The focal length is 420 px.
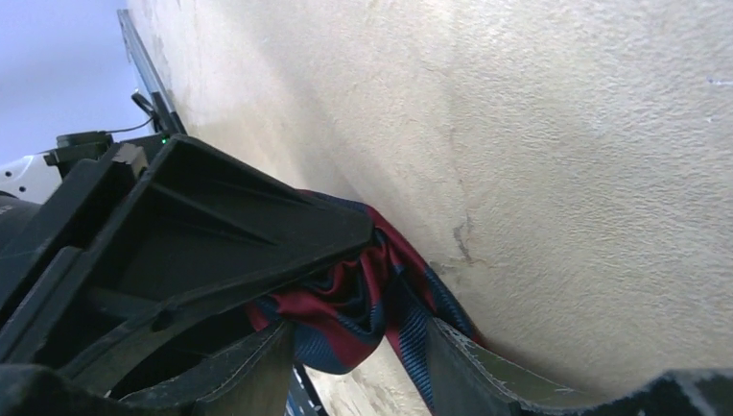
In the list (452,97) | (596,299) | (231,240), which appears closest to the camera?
(596,299)

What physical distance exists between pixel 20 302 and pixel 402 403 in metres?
0.16

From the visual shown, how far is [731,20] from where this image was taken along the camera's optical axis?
64 millimetres

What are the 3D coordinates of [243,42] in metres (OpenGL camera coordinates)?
(-0.073, 0.097, -0.247)

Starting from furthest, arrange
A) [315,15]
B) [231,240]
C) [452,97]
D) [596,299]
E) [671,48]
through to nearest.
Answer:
[315,15]
[231,240]
[452,97]
[596,299]
[671,48]

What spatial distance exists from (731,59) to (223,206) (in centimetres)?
14.0

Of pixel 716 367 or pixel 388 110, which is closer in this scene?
pixel 716 367

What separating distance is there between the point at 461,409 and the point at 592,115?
66 mm

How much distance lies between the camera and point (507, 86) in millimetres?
101

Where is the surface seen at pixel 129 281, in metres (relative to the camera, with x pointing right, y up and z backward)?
(-0.073, -0.023, -0.126)

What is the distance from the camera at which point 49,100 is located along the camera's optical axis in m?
0.70

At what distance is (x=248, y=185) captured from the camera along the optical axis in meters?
0.16

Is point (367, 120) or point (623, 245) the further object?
point (367, 120)

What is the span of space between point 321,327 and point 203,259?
0.05 meters

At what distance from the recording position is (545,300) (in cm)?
10.9

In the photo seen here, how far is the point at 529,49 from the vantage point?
93mm

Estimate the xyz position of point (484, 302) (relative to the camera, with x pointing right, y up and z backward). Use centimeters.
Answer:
(3.7, -2.9, -13.0)

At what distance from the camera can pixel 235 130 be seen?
0.32 metres

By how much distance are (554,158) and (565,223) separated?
1.6 cm

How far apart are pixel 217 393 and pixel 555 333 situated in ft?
0.28

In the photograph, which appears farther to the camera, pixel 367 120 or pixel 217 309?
pixel 367 120

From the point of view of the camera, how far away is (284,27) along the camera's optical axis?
19.4 centimetres

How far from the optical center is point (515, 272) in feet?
0.38
